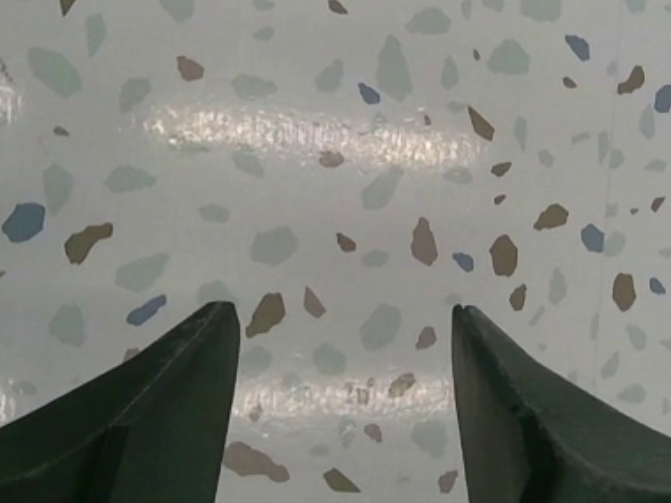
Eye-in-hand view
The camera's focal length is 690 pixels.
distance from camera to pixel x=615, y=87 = 32 cm
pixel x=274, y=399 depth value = 29 cm
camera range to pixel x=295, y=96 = 28 cm
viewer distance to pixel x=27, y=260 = 25 cm
